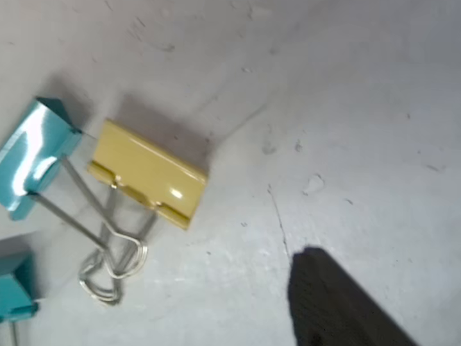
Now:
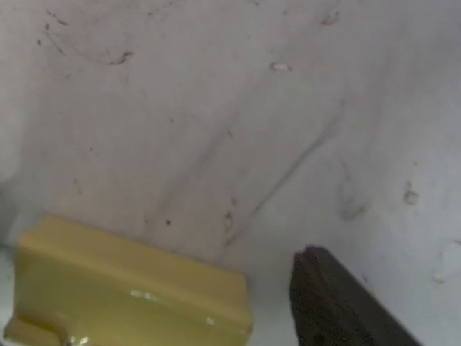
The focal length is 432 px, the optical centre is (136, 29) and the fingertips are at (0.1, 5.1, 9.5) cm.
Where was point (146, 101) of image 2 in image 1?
[177, 73]
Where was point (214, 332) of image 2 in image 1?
[188, 186]
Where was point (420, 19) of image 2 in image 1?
[316, 61]
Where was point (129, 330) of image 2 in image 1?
[146, 179]
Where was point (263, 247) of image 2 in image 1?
[222, 160]
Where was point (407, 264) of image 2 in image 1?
[292, 182]
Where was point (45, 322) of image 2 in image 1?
[106, 167]
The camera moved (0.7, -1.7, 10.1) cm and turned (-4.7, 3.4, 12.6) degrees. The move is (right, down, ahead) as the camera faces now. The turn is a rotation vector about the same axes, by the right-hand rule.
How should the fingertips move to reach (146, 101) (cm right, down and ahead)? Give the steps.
Same point in image 1: (177, 73)
Lens distortion: small
Corrected for the turn = (177, 73) rotated by (4.7, -3.4, -12.6) degrees = (156, 30)
Shift in y = 30 − 101 = -71 px
Pixels from centre = 30 − 29 = 1 px
Depth = (focal length × move down − pixels from centre × move ahead) / shift = (432 × (-1.7) − 1 × 10.1) / (-71) = (-734.4 − 10.1) / (-71) = -744.5 / (-71) = 10.5 cm
Right of the camera ≈ 0.2 cm
Down from the camera ≈ 1.6 cm
Offset = (right, down, depth) − fingertips = (0.2, 1.6, 10.5) − (0.1, 5.1, 9.5) = (0.1, -3.5, 1.0) cm
Would closing now pinch that exact spot? no
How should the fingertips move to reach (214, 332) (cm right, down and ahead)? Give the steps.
Same point in image 1: (188, 186)
Lens distortion: small
Corrected for the turn = (188, 186) rotated by (4.7, -3.4, -12.6) degrees = (189, 135)
Shift in y = 135 − 332 = -197 px
Pixels from centre = 135 − 29 = 106 px
Depth = (focal length × move down − pixels from centre × move ahead) / shift = (432 × (-1.7) − 106 × 10.1) / (-197) = (-734.4 − 1070.6) / (-197) = -1805 / (-197) = 9.2 cm
Right of the camera ≈ 1.7 cm
Down from the camera ≈ 6.0 cm
Offset = (right, down, depth) − fingertips = (1.7, 6.0, 9.2) − (0.1, 5.1, 9.5) = (1.6, 0.9, -0.3) cm
Would closing now pinch that exact spot? yes
